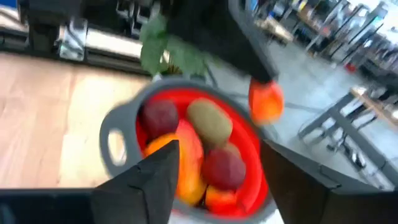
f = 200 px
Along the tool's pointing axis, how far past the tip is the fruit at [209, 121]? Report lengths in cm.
15.1
